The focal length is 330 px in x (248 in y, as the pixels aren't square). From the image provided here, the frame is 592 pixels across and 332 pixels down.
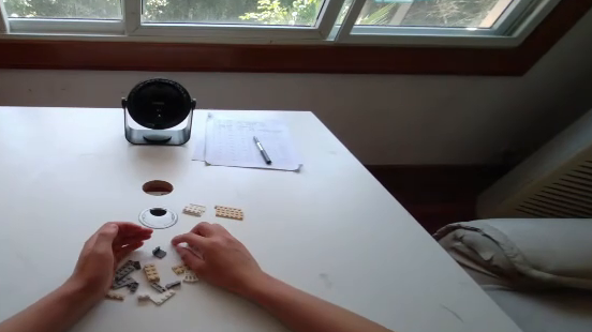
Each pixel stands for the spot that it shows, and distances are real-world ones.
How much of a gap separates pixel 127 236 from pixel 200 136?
18.39 inches

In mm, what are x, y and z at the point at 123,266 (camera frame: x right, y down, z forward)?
(-231, 188, 414)

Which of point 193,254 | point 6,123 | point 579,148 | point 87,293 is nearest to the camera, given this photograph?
point 87,293

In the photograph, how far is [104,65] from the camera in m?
1.275

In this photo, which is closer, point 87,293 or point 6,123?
point 87,293

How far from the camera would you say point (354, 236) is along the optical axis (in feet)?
2.064

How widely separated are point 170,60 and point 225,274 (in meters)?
1.284

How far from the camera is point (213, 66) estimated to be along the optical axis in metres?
1.468

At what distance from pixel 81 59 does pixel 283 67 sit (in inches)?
33.14

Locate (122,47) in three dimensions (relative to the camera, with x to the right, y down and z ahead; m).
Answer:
(-0.644, -0.622, 1.228)

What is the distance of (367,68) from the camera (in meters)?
1.746

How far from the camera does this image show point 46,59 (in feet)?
3.745

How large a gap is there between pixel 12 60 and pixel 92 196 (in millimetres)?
1115

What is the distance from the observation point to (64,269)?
0.393 metres

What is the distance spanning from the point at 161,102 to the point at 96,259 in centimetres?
49.4

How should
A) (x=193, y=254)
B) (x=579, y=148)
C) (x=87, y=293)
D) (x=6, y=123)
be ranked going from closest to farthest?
(x=87, y=293) → (x=193, y=254) → (x=6, y=123) → (x=579, y=148)

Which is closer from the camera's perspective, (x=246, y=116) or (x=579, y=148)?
(x=246, y=116)

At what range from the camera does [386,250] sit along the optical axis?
0.616 metres

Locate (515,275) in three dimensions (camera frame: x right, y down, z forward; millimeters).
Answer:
(554, 407, 1174)

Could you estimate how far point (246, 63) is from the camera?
1.497m

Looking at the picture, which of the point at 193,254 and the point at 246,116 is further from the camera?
the point at 246,116

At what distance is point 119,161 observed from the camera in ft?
2.187

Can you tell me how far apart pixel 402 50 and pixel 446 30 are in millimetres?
194
